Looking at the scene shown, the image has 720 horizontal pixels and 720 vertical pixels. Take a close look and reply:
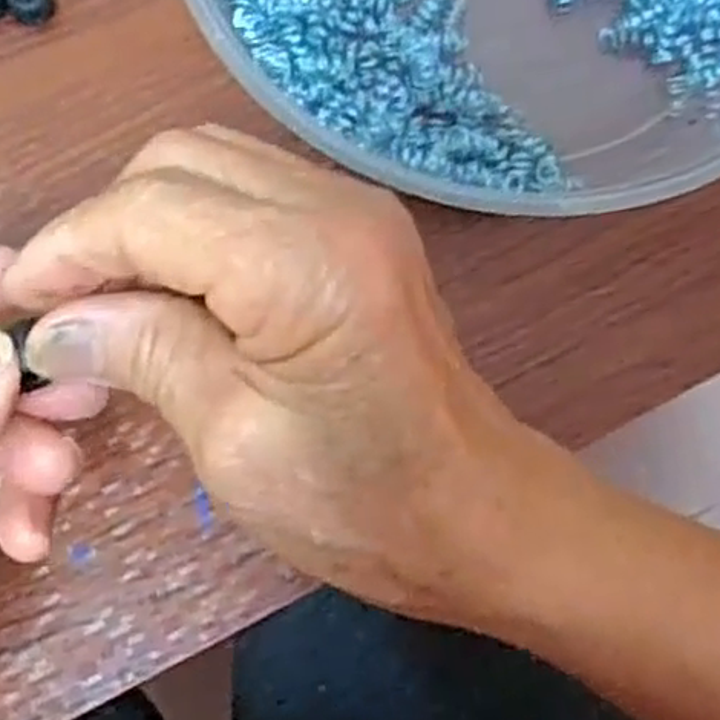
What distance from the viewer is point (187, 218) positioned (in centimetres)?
17.7

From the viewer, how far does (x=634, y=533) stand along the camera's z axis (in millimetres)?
221

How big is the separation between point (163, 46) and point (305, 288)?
202 mm

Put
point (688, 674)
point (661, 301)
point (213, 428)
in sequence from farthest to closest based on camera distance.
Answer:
point (661, 301)
point (688, 674)
point (213, 428)

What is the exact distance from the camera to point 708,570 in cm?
22.9

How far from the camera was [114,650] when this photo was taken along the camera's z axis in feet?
0.975

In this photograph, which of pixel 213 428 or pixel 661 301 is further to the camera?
pixel 661 301

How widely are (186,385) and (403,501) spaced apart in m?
0.048

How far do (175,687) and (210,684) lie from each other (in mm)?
18

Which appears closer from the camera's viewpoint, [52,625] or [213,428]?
[213,428]

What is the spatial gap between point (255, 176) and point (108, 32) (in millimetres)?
174

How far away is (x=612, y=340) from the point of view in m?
0.320

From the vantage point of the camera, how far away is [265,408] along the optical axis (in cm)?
18.1

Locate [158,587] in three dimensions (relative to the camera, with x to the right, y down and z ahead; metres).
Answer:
(-0.060, 0.066, 0.300)

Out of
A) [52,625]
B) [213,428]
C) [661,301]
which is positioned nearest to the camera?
[213,428]

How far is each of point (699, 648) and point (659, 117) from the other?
7.23 inches

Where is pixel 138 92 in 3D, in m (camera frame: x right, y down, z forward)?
(-0.077, -0.093, 0.332)

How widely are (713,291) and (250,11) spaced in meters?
0.177

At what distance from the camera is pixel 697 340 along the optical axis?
1.072ft

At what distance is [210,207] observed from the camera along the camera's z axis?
0.179 meters

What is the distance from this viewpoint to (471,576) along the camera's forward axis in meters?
0.195

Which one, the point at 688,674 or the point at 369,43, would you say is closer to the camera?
the point at 688,674

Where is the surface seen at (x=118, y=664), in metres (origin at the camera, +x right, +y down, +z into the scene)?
(-0.071, 0.087, 0.297)
